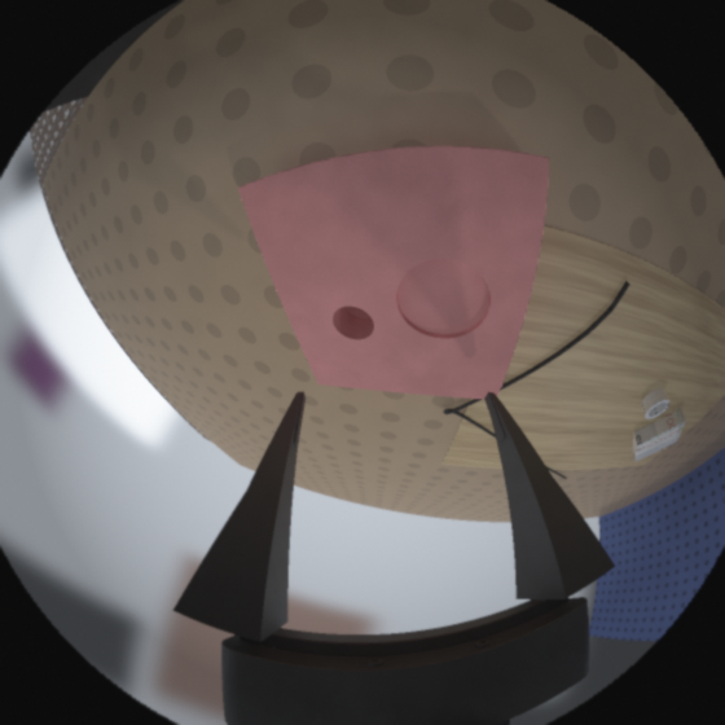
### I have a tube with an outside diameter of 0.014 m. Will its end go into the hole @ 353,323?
Yes.

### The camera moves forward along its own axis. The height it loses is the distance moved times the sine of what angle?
Around 40°.

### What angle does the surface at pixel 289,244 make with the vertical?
Around 90°.

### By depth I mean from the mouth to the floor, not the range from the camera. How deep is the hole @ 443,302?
Around 0.004 m.

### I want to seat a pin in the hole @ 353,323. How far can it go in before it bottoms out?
Around 0.021 m.

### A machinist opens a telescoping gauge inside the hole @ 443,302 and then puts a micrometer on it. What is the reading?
Around 0.046 m.

